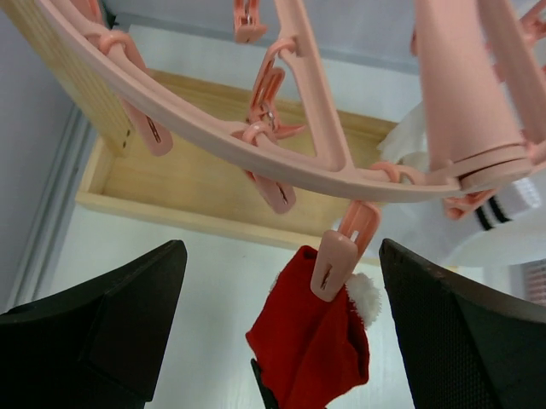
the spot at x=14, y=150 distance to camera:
47.0 cm
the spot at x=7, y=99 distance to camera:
44.5 cm
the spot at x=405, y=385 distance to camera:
48.9 cm
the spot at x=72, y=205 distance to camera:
51.8 cm
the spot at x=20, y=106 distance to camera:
46.9 cm
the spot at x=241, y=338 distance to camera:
48.1 cm
